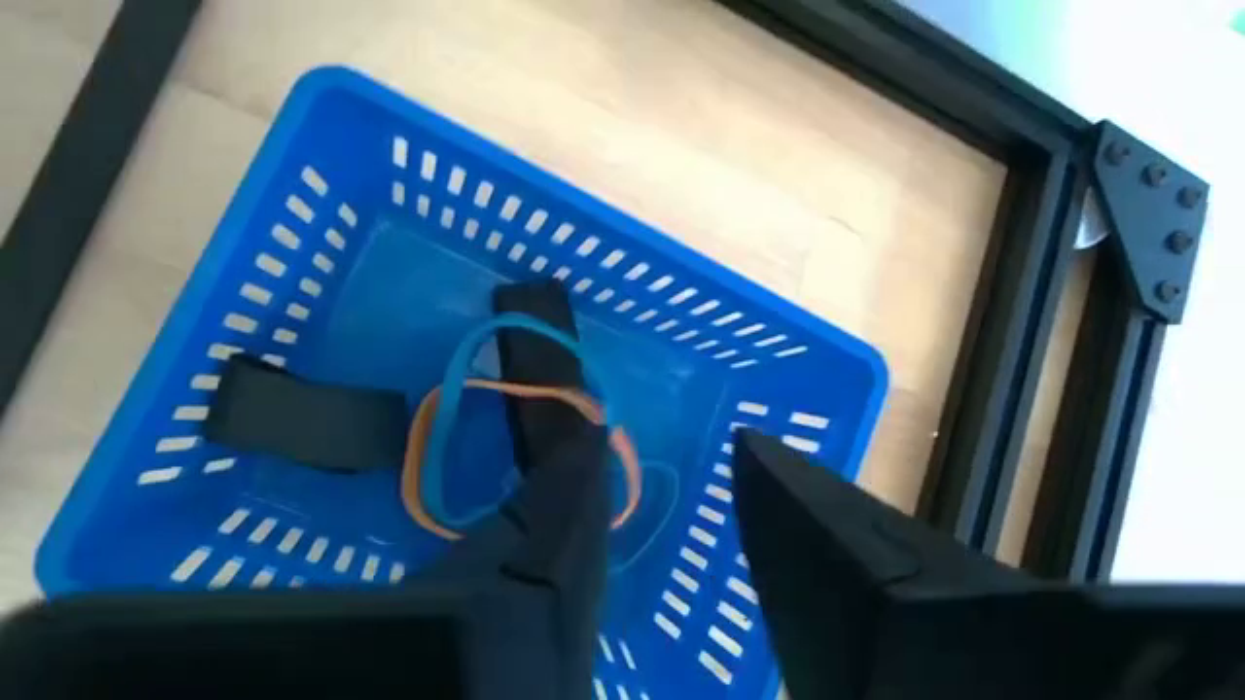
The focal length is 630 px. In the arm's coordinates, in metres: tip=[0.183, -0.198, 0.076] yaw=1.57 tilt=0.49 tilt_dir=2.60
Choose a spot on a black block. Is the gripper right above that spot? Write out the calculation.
Black block: pixel (294, 417)
Going straight down, the gripper lands at: (579, 424)
Offset right in the picture: about -0.072 m
Offset up in the picture: about 0.005 m
Picture right, in the arm's axes = (cos(yaw), sin(yaw)) = (cos(1.57), sin(1.57)) = (0.001, 1.000)
Picture up, in the arm's axes = (-sin(yaw), cos(yaw)) = (-1.000, 0.001)
Move = offset right * picture right + offset up * picture up = -0.072 * (0.001, 1.000) + 0.005 * (-1.000, 0.001) = (-0.005, -0.072) m
Goal = tip + move = (0.183, -0.198) + (-0.005, -0.072) = (0.178, -0.270) m
Distance to move = sqrt((-0.005)^2 + (-0.072)^2) = 0.072 m
Lined up (within 0.02 m)? 0.072 >= 0.02, so no
